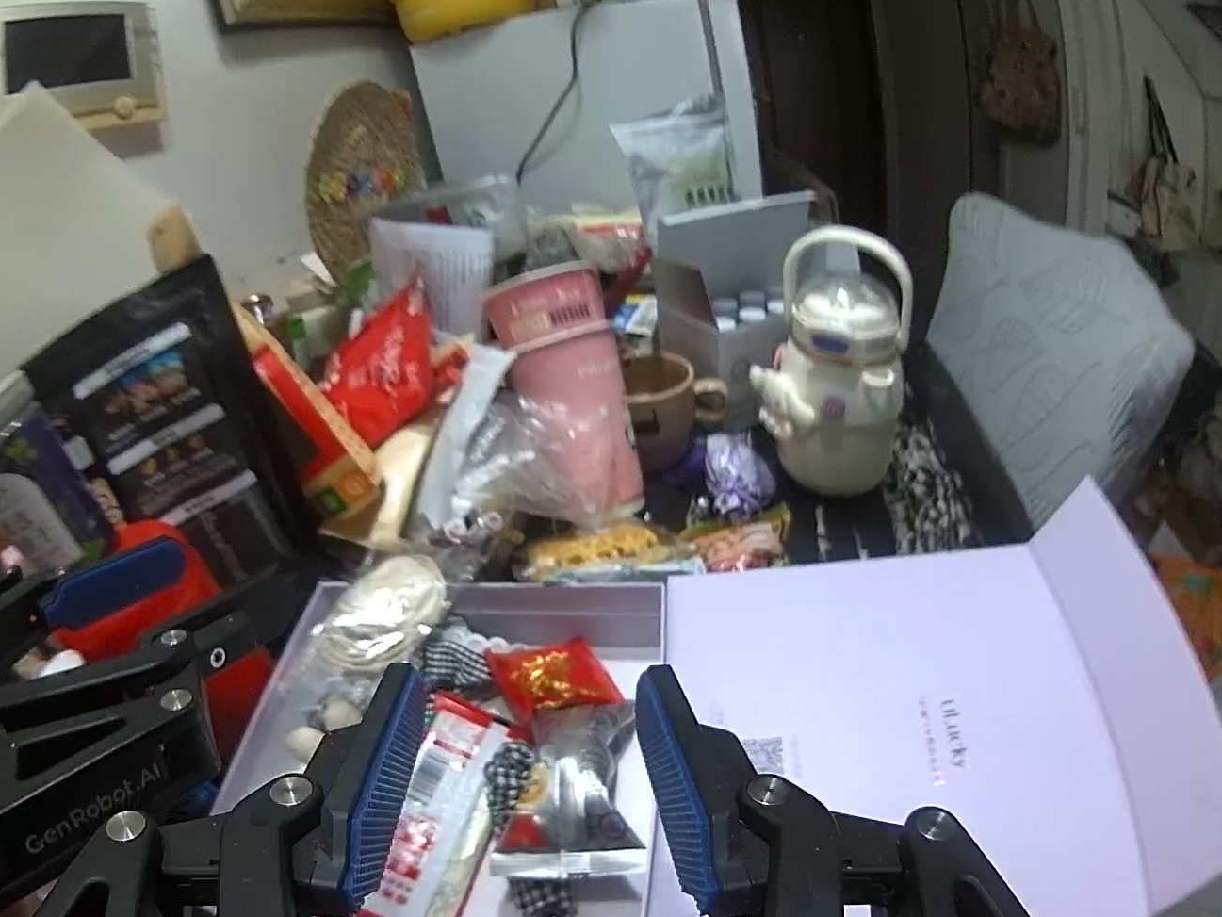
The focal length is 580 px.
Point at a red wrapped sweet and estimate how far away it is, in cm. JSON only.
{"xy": [552, 679], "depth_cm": 30.2}
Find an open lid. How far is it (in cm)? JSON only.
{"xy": [920, 712], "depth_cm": 20.3}
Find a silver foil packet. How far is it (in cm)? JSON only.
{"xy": [580, 810], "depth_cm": 22.8}
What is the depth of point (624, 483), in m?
0.39
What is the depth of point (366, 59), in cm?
70.1
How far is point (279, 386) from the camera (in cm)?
32.3
